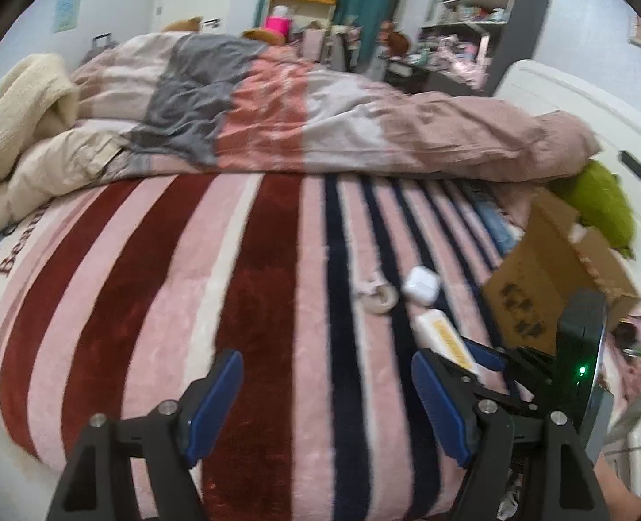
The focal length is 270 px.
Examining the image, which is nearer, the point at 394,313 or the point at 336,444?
the point at 336,444

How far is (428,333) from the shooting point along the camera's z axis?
248 millimetres

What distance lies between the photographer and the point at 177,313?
234mm

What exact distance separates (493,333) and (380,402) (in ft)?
0.639

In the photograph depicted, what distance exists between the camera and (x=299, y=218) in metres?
0.378

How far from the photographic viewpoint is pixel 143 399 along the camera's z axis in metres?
0.168

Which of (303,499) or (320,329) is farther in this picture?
(320,329)

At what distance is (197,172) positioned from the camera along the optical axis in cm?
41.8

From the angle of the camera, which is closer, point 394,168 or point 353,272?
point 353,272

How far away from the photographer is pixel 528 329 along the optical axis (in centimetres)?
24.9

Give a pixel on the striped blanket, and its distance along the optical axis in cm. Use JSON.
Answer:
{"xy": [250, 290], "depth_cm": 27.4}

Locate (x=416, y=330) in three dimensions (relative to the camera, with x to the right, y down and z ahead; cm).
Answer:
(10.4, 7.4, 27.2)

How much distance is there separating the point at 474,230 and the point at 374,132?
27.0 cm

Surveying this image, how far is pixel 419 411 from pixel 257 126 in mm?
477

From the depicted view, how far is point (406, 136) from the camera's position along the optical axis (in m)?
0.477

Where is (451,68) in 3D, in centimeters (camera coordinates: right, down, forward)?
(76.4, -116.6, 118.0)

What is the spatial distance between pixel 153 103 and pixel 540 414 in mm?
680

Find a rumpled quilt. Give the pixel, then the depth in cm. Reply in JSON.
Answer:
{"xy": [329, 113], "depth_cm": 45.5}

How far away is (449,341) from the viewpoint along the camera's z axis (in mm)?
238
